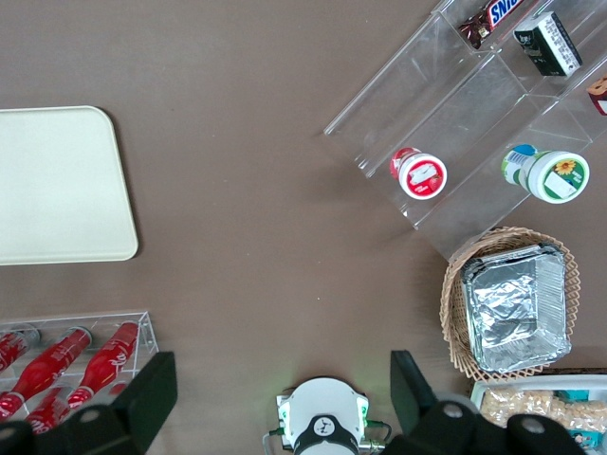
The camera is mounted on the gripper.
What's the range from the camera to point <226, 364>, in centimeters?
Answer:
74
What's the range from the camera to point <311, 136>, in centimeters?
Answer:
59
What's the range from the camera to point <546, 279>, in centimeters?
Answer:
59
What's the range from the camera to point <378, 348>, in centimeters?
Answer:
73
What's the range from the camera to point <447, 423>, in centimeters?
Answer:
9
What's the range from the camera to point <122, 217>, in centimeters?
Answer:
63
